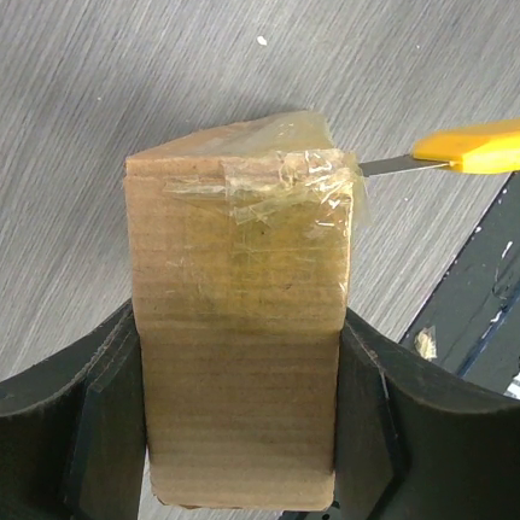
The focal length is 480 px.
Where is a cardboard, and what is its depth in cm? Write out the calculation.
Pixel: (241, 208)
Edges: (134, 311), (344, 311)
Apparent size = 344 - 134 = 210 px
Physical size ≈ 4.8 cm
Depth = focal length × physical size / apparent size = 480 × 4.8 / 210 = 11.0 cm
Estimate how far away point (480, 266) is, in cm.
33.4
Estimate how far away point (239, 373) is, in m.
0.113
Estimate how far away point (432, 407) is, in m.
0.061
